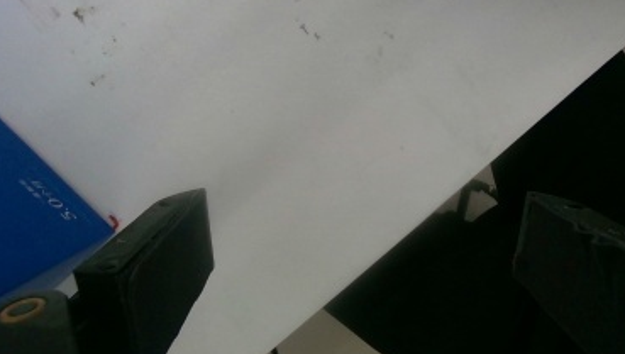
nearer the camera? point (61, 241) or point (331, 195) It's point (61, 241).
nearer the camera? point (580, 290) or point (402, 80) It's point (580, 290).
Looking at this photo, what's the depth of point (508, 65)? Maybe 27.0 cm.
